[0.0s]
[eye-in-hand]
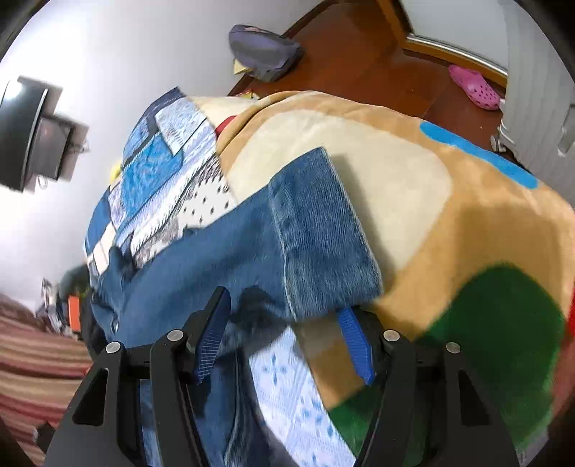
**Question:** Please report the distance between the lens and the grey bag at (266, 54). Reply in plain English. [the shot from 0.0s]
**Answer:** Close to 0.935 metres.

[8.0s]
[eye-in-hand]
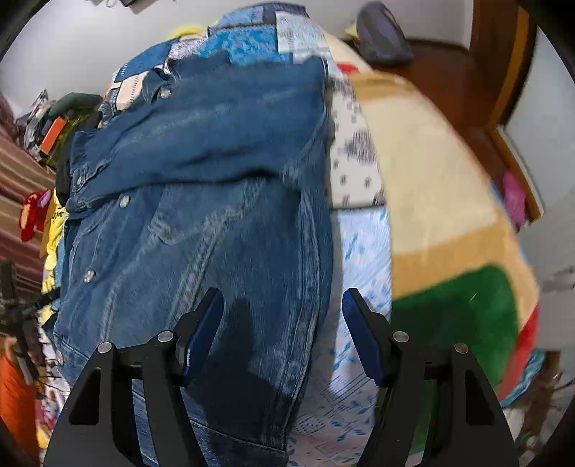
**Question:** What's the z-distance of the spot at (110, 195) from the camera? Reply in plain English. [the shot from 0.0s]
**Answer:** Somewhere near 0.649 metres.

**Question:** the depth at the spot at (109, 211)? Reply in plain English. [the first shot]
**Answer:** It's roughly 0.628 metres from the lens.

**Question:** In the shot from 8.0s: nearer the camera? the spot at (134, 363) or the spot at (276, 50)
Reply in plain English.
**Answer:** The spot at (134, 363) is the nearer one.

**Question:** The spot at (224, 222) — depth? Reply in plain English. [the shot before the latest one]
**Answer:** The camera is 0.155 metres from the spot at (224, 222).

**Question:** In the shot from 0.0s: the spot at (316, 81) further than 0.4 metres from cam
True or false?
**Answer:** true

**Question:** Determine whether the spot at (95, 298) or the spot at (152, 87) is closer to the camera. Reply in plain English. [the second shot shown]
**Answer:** The spot at (95, 298) sits closer.

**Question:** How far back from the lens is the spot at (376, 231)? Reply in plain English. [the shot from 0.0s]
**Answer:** 0.111 metres.

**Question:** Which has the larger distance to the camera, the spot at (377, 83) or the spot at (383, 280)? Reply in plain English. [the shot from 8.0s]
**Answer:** The more distant is the spot at (377, 83).

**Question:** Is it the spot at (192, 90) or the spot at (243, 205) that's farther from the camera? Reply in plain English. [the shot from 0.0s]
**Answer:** My answer is the spot at (192, 90).

